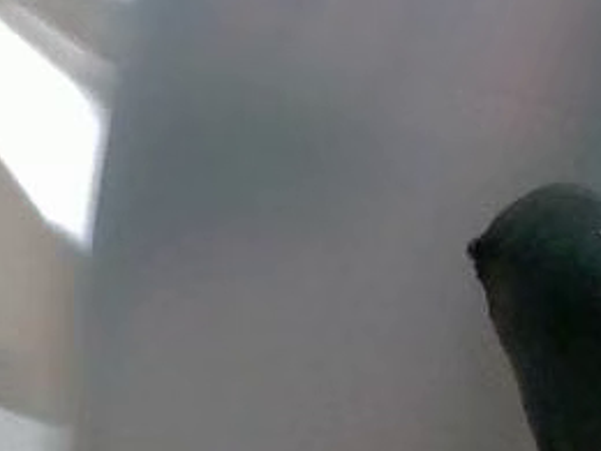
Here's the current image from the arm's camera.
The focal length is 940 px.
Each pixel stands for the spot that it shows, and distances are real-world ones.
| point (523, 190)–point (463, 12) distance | 23 mm |
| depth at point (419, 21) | 113 mm |
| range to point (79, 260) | 115 mm |
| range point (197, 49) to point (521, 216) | 40 mm |
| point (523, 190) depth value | 120 mm |
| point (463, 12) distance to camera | 114 mm |
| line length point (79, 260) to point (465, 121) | 50 mm |
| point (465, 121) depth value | 117 mm |
